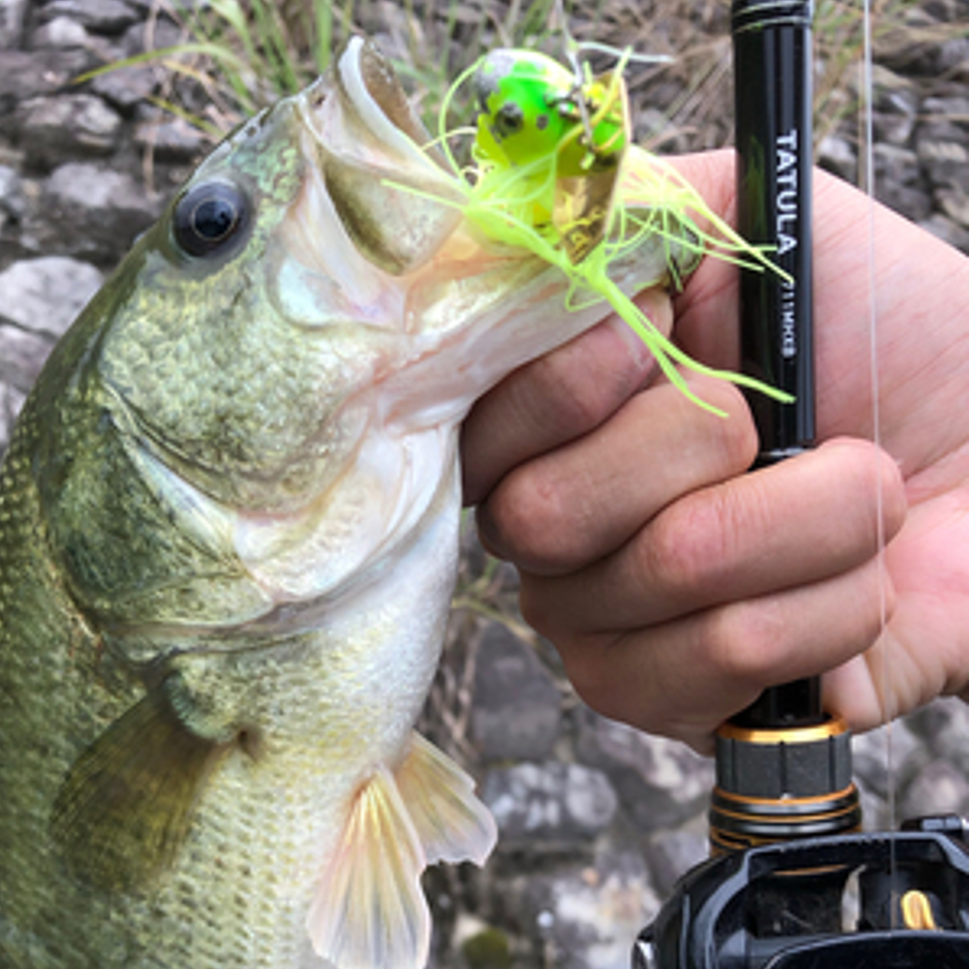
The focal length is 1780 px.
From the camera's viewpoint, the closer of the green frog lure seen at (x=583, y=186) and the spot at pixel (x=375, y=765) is the green frog lure seen at (x=583, y=186).
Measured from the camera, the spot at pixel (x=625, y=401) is 37.3 cm away.
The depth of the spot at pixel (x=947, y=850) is 34.7 cm.
